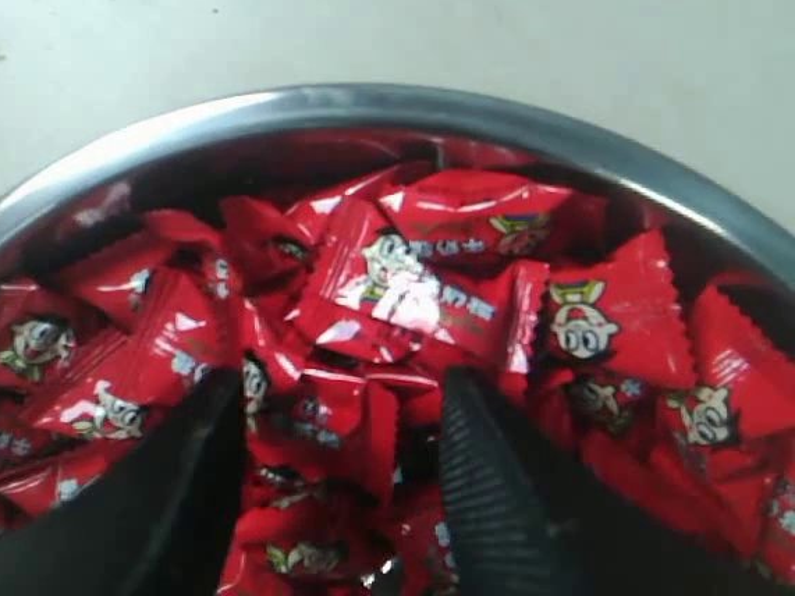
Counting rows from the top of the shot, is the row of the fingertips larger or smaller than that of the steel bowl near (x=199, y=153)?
larger
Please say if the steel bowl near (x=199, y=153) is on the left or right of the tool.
left
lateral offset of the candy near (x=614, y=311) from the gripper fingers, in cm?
4.9 right
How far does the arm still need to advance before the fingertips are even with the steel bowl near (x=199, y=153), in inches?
1.2
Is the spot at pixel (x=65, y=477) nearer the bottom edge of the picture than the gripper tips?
yes
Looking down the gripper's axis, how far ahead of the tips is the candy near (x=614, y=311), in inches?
0.4
